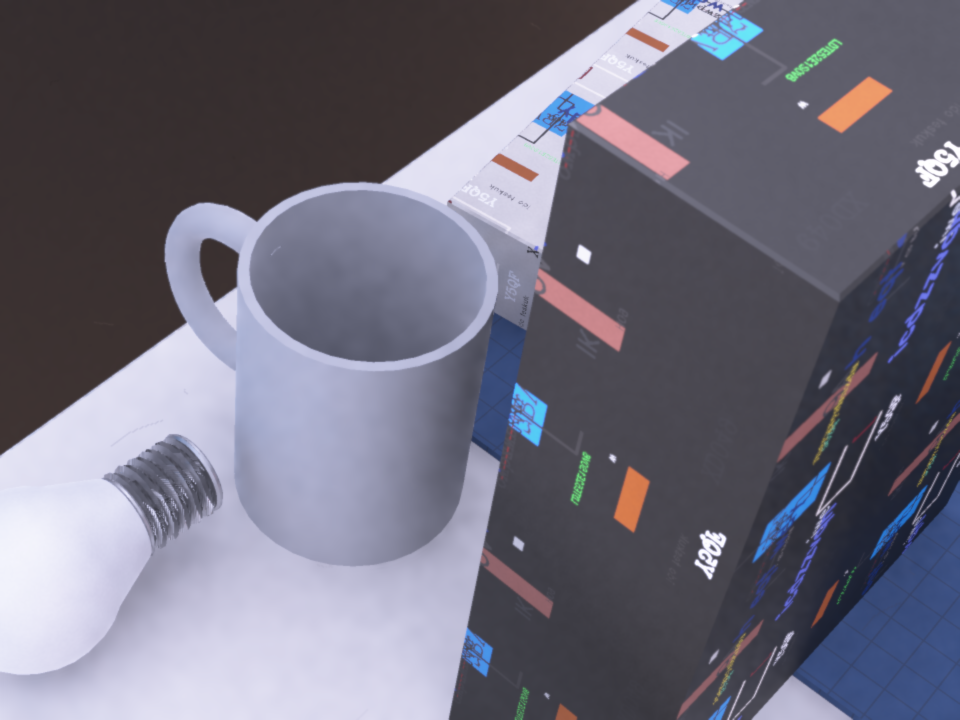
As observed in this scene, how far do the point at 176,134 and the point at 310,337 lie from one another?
0.454 metres

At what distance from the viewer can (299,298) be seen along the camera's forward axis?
0.518 metres

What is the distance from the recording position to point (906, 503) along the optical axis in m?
0.486

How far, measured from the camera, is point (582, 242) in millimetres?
337

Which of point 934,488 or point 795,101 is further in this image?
point 934,488

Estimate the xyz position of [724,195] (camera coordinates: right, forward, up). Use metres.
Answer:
(0.043, 0.313, 0.029)

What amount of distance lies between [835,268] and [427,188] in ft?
1.091

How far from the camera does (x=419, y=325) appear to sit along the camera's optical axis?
20.79 inches

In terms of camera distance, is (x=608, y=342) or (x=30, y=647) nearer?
(x=608, y=342)

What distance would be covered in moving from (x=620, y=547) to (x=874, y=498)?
0.089 m

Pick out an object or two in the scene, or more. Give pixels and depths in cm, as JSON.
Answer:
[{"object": "mug", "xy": [336, 420], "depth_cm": 46.6}]

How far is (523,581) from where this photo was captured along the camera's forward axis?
0.417 metres

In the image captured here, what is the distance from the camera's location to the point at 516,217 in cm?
56.1

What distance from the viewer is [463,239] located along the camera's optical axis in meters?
0.490

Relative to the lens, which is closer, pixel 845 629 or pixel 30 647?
pixel 30 647

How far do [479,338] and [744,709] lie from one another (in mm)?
121

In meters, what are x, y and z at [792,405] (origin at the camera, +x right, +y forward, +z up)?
(0.057, 0.321, -0.008)

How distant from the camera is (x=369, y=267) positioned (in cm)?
51.7
